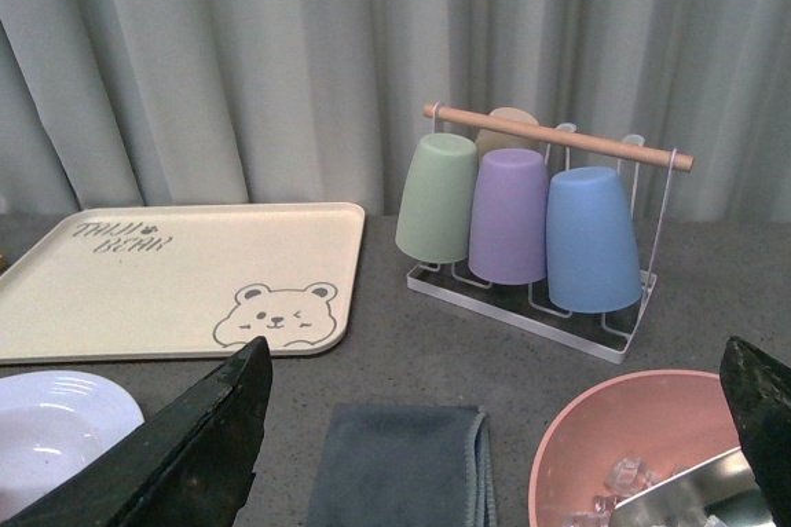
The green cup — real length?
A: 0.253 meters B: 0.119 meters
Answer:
B
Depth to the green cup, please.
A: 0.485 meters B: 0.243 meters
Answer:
A
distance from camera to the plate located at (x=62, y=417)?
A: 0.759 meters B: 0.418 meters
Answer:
B
